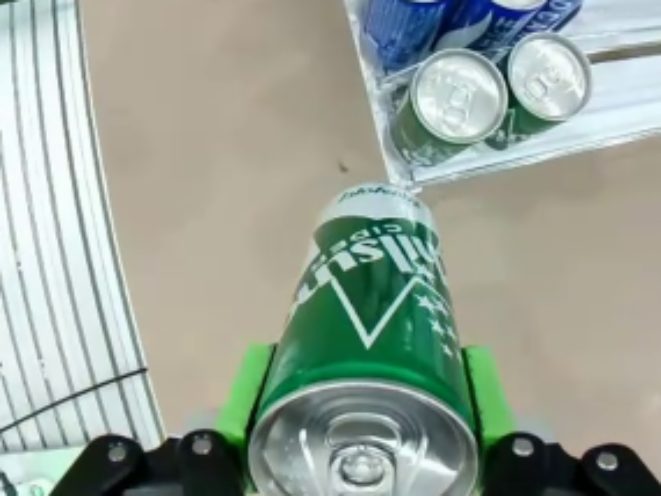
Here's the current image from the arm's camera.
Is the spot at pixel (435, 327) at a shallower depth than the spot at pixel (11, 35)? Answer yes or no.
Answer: Yes.
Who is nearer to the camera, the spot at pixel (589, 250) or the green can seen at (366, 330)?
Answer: The green can seen at (366, 330).
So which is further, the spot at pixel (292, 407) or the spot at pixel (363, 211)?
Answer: The spot at pixel (363, 211).
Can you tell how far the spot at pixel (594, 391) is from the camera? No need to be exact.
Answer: 43 centimetres.
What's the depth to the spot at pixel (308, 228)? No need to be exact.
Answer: 42 centimetres.
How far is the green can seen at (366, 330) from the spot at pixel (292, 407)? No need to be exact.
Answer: 2 centimetres.
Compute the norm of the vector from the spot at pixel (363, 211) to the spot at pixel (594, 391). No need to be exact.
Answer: 35 centimetres.
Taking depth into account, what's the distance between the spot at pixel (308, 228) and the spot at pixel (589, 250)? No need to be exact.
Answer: 23 centimetres.
